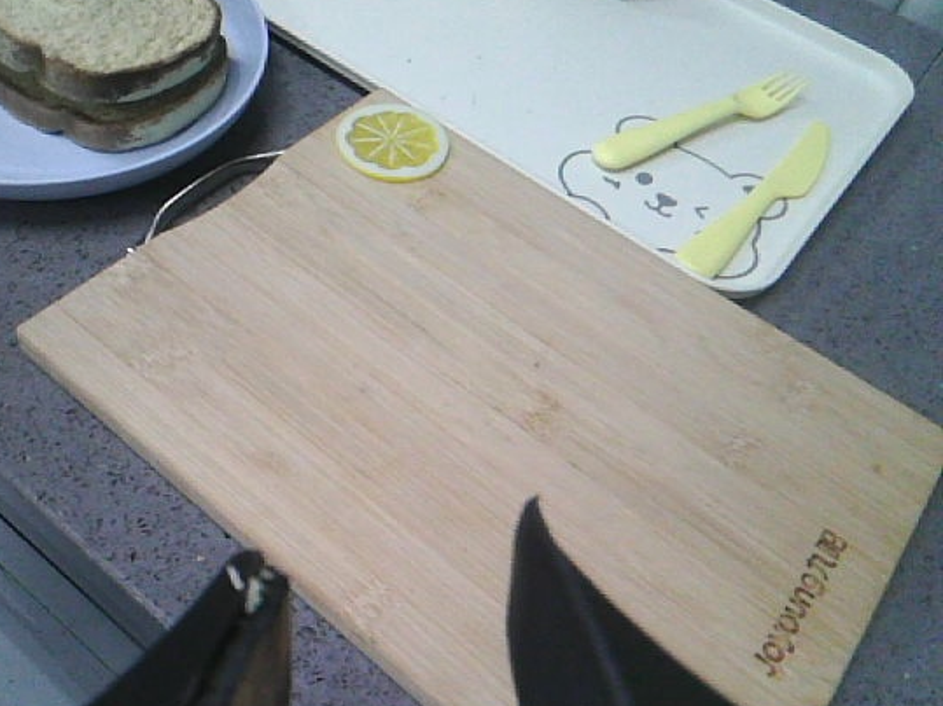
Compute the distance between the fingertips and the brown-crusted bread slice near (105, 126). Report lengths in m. 0.381 m
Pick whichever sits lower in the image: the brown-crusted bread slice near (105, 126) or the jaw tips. the jaw tips
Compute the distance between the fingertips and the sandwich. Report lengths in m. 0.367 m
